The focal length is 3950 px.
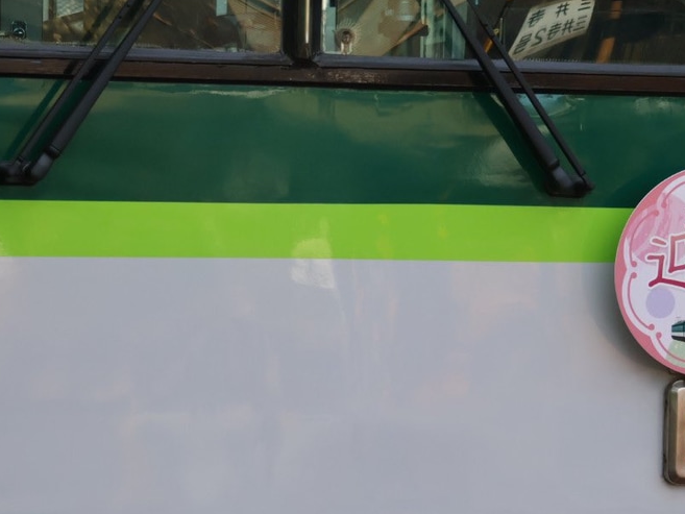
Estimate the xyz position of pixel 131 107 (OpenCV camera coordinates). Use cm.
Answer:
(-39, -28, 733)

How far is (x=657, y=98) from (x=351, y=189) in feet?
2.41

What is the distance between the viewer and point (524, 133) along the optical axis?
766 cm

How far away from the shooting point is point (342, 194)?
24.6ft

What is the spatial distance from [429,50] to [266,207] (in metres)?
0.50

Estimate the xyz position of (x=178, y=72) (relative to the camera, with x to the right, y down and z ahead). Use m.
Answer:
(-0.31, -0.34, 7.37)

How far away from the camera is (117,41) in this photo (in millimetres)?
7357

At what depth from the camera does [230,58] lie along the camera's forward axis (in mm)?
7439

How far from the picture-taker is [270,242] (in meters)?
7.44

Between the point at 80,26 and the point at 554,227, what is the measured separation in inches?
41.0

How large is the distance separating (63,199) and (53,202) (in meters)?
0.02

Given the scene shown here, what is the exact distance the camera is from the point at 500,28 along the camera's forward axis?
777 centimetres

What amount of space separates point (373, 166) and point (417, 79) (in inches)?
7.5

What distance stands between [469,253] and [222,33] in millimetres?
649

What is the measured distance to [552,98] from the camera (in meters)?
7.75

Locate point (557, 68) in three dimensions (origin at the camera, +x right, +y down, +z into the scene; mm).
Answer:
(422, -371, 7771)

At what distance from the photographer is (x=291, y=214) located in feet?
24.5

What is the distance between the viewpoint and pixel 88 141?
23.8 feet
